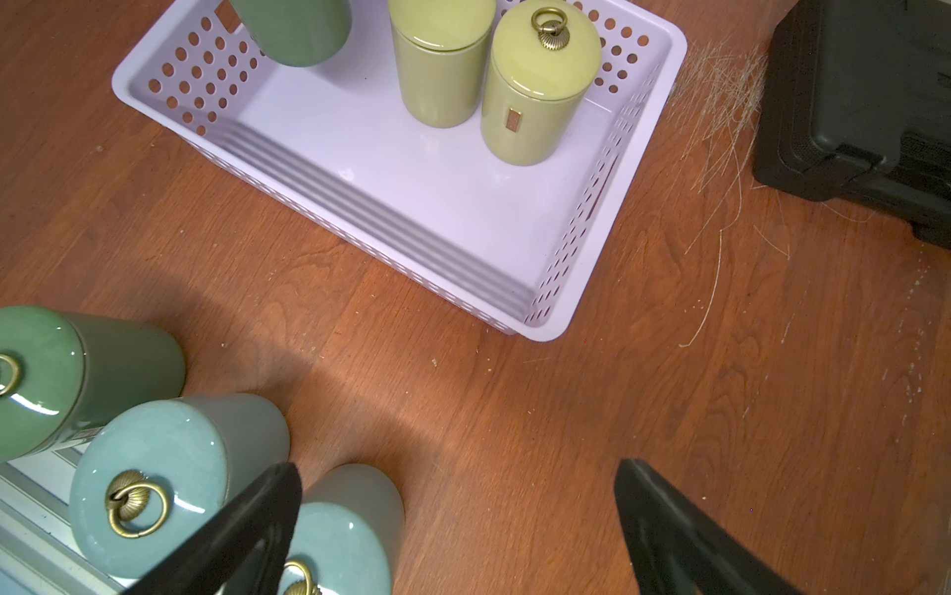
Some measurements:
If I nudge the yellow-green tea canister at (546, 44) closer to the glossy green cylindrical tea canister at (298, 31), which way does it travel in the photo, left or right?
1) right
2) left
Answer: 2) left
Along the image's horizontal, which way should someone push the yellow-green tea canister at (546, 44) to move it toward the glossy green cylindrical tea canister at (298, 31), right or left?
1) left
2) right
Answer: 1) left
